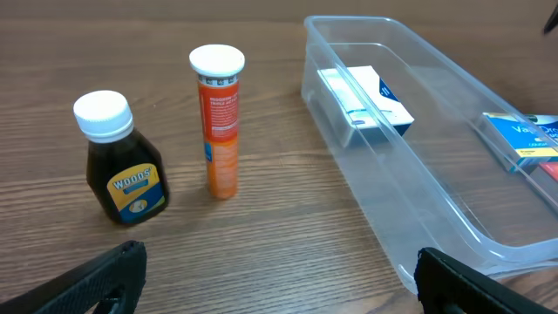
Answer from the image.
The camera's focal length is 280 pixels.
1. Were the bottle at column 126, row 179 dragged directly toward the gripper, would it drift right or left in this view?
Right.
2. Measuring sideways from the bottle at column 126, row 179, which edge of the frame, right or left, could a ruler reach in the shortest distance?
Left.
